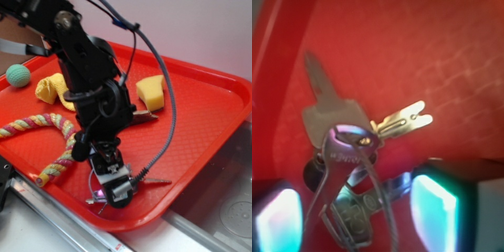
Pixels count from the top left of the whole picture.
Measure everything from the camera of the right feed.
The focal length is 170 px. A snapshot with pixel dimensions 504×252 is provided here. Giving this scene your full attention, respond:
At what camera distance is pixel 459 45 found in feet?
0.230

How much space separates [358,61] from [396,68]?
1.7 cm

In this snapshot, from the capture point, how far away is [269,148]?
0.084 metres

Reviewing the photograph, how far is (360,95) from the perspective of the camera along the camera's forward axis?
77mm

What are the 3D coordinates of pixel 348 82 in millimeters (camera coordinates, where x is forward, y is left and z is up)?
(78, 13, 20)

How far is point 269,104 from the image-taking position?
7.9cm

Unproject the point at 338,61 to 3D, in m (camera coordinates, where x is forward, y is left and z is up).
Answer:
(0.078, 0.018, 0.030)

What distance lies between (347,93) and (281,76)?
35 millimetres

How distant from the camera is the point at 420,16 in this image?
72 millimetres

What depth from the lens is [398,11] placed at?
0.073 m

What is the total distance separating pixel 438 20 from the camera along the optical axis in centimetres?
7.1

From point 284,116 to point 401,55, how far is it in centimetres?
6.4

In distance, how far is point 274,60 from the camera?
75 mm

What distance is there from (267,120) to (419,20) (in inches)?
3.30
